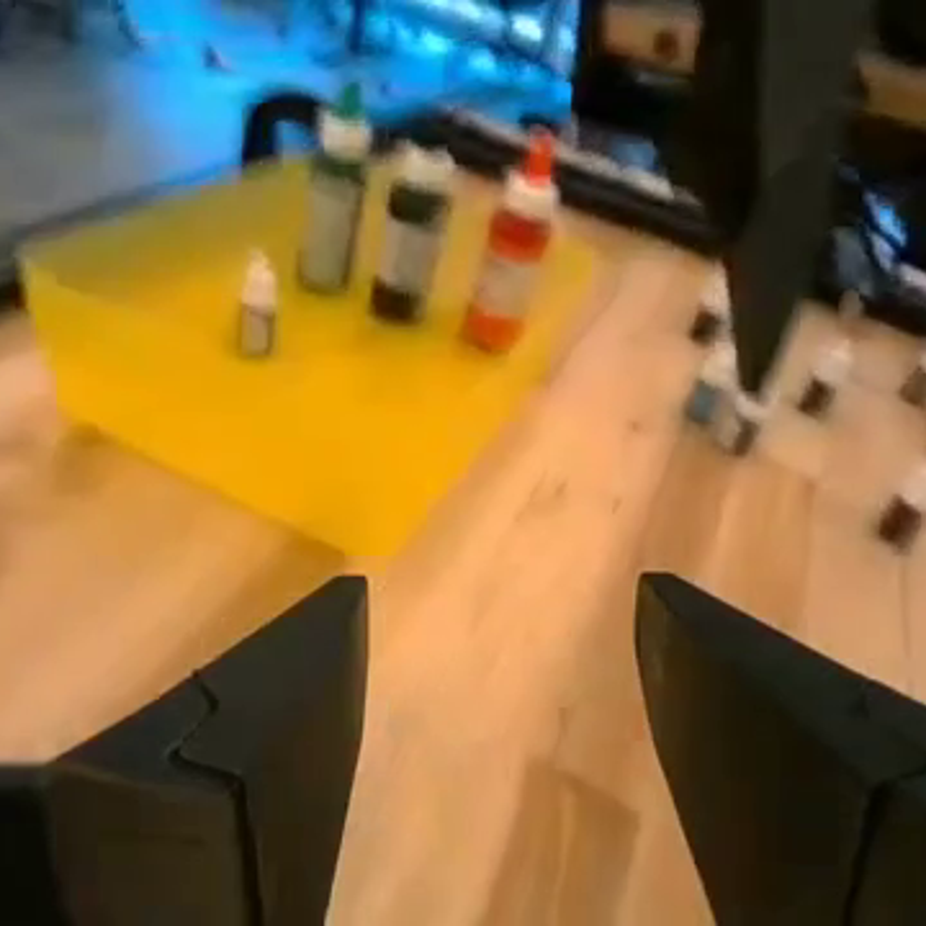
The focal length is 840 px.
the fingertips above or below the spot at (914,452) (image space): Below.
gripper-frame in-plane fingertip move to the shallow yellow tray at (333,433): Left: 47 millimeters, then down: 34 millimeters.
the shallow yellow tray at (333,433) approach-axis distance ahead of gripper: 191 millimeters.
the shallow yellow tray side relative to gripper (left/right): Left.
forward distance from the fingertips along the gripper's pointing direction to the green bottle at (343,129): 392 millimeters.
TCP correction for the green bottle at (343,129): Left: 60 millimeters, then up: 76 millimeters.
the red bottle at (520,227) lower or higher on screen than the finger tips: Higher.
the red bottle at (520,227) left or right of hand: Right.
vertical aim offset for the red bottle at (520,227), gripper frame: Up: 26 millimeters.
